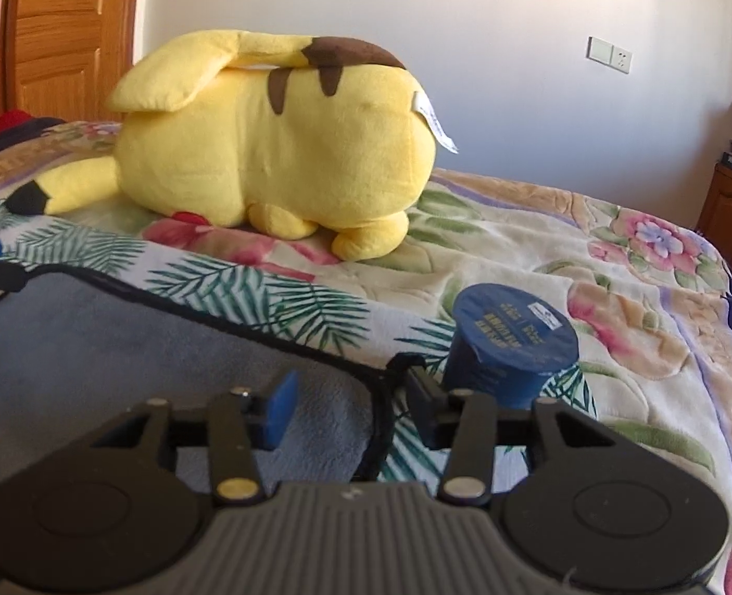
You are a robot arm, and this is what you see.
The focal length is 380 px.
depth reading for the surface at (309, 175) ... 36 cm.
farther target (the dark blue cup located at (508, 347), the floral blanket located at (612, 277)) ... The floral blanket.
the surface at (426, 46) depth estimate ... 111 cm.
